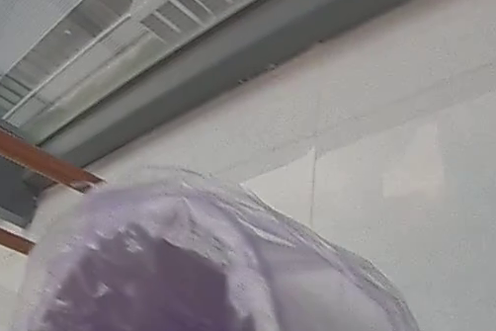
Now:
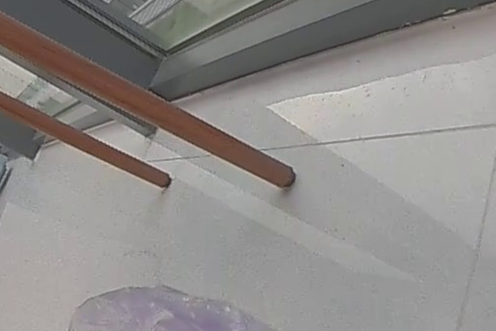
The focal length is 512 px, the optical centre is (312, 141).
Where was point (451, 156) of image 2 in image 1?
[283, 165]
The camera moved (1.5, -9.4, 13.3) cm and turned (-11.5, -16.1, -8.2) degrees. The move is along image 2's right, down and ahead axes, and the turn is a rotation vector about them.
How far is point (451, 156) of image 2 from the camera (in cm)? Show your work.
In image 1: (283, 165)
Lens distortion: small
With the camera's turn undone = (283, 165) rotated by (11.5, 16.1, 8.2) degrees = (434, 67)
Disparity in y = 67 − 156 = -89 px
Pixels from centre = 67 − 141 = -74 px
Depth = (focal length × move down − pixels from centre × move ahead) ÷ disparity = (512 × (-9.4) − (-74) × 13.3) ÷ (-89) = (-4812.8 − (-984.2)) ÷ (-89) = -3828.6 ÷ (-89) = 43.0 cm
